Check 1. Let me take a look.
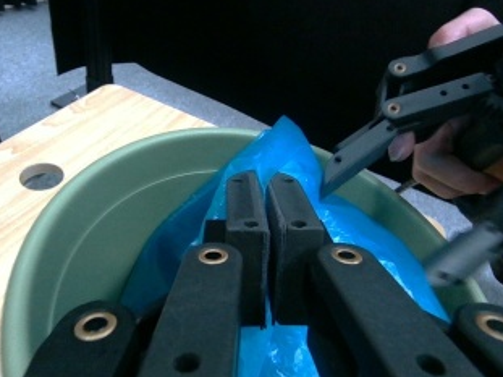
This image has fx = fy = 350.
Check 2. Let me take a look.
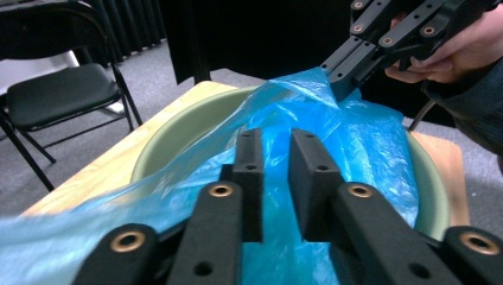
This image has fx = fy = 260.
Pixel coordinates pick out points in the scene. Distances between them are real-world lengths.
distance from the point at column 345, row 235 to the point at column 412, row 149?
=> 160 mm
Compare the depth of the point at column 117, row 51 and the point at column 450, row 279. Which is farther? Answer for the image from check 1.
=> the point at column 117, row 51
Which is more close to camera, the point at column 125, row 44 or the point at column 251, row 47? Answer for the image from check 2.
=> the point at column 251, row 47
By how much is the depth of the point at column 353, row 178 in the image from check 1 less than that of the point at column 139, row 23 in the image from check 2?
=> 2050 mm
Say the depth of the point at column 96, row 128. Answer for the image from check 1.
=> 507 mm
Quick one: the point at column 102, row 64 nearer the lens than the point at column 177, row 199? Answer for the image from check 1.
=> no
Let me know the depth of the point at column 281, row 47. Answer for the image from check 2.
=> 1379 mm
